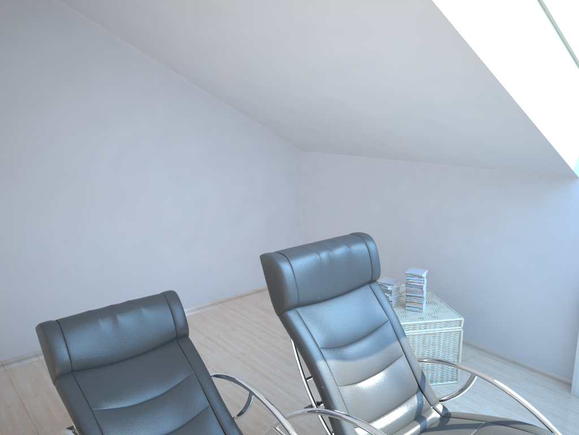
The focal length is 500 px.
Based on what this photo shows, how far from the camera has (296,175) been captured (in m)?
5.60

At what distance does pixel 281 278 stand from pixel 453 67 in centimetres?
141

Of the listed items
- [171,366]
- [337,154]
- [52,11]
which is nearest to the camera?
[171,366]

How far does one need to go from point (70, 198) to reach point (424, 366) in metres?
3.06

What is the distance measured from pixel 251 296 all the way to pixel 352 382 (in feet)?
9.60

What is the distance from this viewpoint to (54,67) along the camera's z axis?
3873 mm

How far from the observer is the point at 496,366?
12.8 ft

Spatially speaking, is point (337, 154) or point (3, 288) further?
point (337, 154)

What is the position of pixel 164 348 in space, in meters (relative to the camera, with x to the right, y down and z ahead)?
(-0.68, 0.72, 2.74)

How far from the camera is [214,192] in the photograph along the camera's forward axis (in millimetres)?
4961

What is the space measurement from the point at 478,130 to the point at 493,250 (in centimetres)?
116

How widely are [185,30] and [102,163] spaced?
1.42 meters

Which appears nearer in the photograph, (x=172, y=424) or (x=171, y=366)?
(x=172, y=424)

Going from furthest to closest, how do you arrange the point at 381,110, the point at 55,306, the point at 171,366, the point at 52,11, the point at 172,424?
the point at 55,306, the point at 52,11, the point at 381,110, the point at 171,366, the point at 172,424

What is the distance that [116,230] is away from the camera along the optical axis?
440 cm

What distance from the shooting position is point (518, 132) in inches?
121

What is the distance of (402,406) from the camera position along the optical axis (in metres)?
2.64

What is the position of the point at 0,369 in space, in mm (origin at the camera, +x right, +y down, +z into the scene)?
(-2260, 1189, 3927)

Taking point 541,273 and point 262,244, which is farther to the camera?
point 262,244

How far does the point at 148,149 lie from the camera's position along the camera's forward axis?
446 centimetres

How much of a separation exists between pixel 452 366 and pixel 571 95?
6.06 feet

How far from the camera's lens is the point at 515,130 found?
10.0 feet

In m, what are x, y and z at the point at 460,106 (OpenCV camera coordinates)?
(1.03, -0.67, 3.01)
